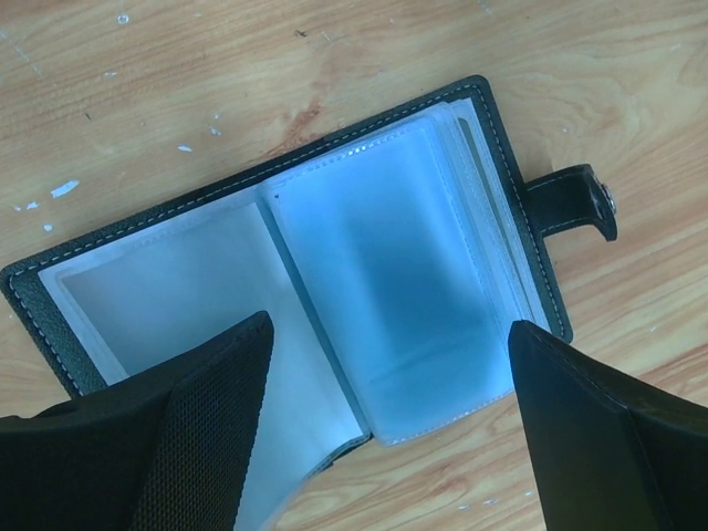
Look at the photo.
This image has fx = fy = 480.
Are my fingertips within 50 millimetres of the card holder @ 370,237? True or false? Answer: True.
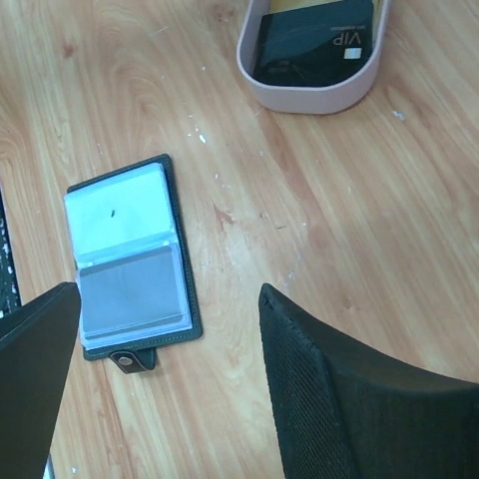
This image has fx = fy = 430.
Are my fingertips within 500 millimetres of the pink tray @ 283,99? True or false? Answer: True.
